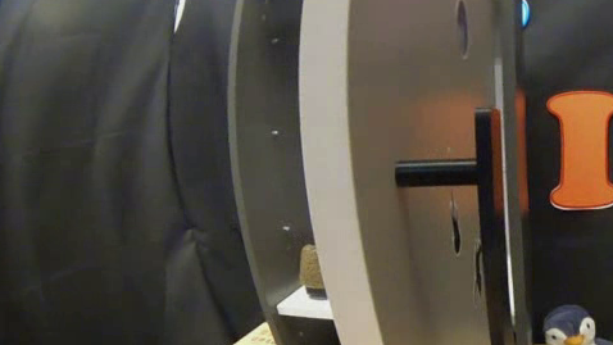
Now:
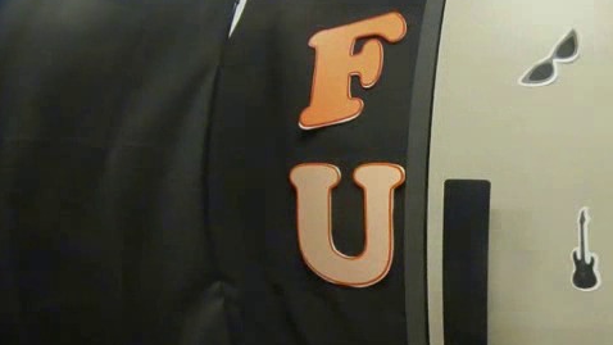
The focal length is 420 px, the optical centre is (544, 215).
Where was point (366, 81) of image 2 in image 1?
hidden
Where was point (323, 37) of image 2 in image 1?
hidden
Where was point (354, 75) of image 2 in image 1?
hidden
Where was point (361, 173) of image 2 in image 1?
hidden
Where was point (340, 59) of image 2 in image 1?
hidden
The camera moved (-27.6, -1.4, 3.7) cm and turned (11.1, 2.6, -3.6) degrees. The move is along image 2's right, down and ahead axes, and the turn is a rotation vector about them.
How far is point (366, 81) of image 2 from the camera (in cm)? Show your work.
Same point in image 1: hidden, so can't triangulate
Estimated depth ≈ 82.5 cm
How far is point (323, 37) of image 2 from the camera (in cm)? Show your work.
Same point in image 1: hidden, so can't triangulate
Estimated depth ≈ 83.2 cm
